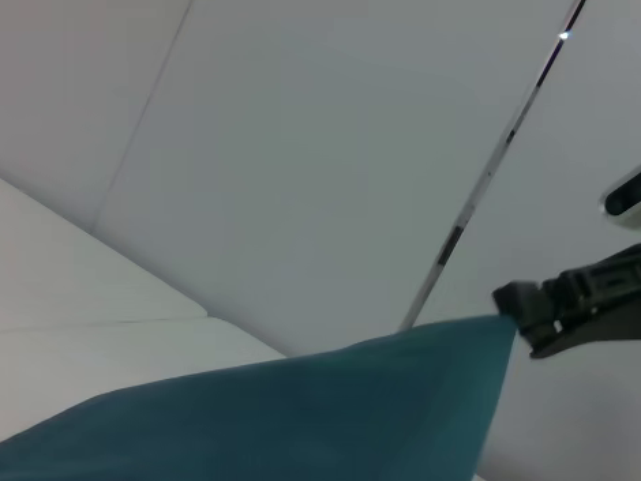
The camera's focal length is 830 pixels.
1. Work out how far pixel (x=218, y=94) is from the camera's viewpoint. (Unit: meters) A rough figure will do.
0.91 meters
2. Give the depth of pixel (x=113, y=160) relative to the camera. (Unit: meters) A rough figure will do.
0.95 meters
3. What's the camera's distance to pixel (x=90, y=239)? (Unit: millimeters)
934 millimeters
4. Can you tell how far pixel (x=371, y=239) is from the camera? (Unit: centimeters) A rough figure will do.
86 centimeters
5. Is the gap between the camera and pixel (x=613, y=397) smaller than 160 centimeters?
yes
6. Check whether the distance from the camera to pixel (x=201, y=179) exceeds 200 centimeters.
no
